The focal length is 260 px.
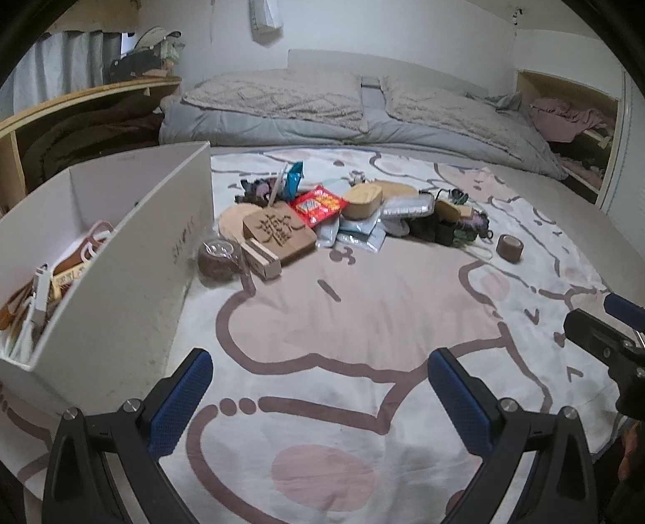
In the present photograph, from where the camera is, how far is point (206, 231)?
296 mm

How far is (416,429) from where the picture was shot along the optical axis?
133 mm

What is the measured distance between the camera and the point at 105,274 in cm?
9.5

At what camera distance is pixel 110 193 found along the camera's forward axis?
0.28 m

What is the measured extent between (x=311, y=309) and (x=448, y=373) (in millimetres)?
151

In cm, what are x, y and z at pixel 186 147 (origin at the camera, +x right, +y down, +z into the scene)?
(-17.0, -14.7, 26.8)

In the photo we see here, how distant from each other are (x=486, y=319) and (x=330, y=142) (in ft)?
2.56

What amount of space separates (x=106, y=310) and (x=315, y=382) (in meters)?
0.14

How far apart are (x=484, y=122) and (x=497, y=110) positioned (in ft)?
1.31

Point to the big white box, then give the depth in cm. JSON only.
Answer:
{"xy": [124, 258], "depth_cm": 11.4}

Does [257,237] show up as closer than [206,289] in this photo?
No

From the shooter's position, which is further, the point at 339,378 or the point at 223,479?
the point at 339,378

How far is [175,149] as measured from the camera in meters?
0.27

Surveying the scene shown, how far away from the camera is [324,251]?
0.30m

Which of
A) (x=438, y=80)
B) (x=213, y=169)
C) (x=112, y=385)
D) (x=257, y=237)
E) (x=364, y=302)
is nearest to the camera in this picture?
(x=112, y=385)

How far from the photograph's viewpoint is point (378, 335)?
20.0 cm

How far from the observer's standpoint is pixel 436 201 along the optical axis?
0.33 meters

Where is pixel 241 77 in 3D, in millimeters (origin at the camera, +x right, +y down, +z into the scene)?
(-321, -753, 804)
